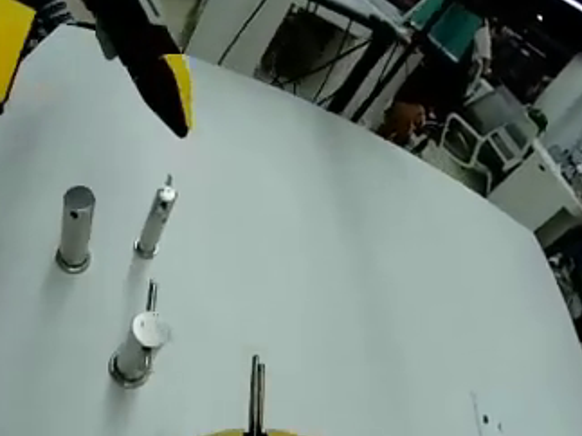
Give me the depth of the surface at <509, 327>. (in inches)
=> 20.2 inches
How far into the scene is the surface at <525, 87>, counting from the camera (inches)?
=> 182.1 inches
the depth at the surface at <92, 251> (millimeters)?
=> 247 millimeters
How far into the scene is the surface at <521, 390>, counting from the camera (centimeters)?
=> 43.7 centimeters
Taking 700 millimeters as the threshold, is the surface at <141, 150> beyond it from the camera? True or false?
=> False
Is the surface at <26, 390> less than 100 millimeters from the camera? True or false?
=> False
